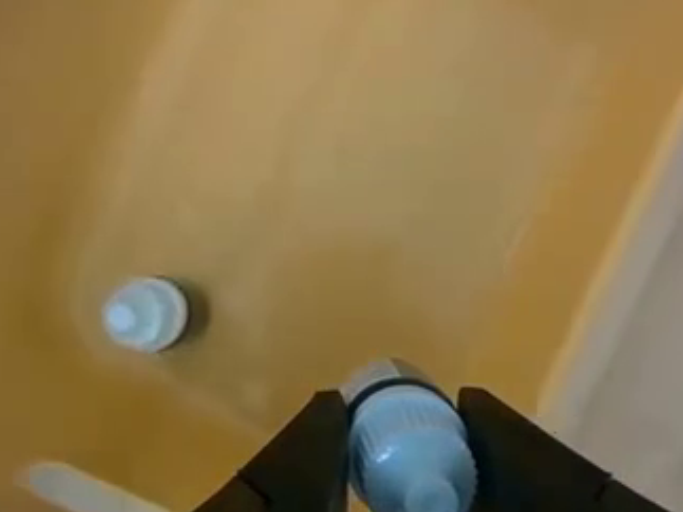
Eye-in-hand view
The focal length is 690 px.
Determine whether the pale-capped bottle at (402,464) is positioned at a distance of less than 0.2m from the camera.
yep
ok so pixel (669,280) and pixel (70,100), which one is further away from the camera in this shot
pixel (669,280)
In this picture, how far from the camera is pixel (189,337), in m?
0.189
